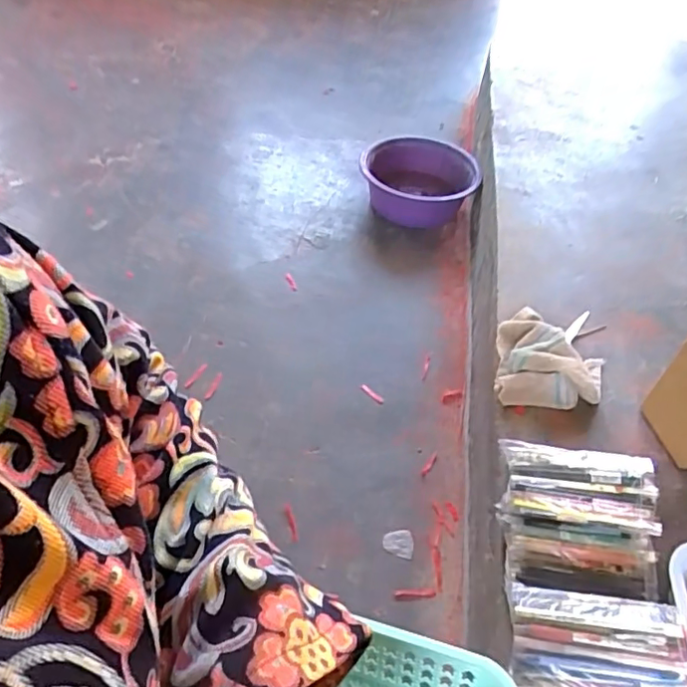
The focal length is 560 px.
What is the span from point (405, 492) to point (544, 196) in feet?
2.202

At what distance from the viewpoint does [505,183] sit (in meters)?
1.154

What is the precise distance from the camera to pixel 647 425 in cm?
77.4

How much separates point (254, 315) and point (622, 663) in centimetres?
83.9

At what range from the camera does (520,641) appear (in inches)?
21.11

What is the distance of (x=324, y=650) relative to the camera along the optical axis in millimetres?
279

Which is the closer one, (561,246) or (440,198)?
(561,246)

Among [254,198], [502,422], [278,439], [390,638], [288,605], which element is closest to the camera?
[288,605]

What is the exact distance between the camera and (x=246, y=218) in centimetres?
138.8

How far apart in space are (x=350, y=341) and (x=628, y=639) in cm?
68.3

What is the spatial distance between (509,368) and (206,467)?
1.921 feet

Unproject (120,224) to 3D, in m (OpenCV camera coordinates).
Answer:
(-0.541, -0.289, 1.370)

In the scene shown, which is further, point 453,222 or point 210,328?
point 453,222

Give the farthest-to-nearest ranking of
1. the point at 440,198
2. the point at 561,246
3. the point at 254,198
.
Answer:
the point at 254,198, the point at 440,198, the point at 561,246

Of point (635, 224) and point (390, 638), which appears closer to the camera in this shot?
point (390, 638)

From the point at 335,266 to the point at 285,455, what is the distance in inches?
19.24

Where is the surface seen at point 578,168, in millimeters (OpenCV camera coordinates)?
(515, -382, 1232)

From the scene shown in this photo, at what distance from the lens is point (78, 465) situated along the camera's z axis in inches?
7.86

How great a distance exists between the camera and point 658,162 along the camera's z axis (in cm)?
126.2

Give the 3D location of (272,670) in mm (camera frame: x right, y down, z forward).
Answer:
(-32, 146, 252)

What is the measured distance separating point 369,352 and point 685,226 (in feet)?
2.202

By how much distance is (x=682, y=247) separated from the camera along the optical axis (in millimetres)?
1056

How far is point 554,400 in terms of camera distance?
799 millimetres
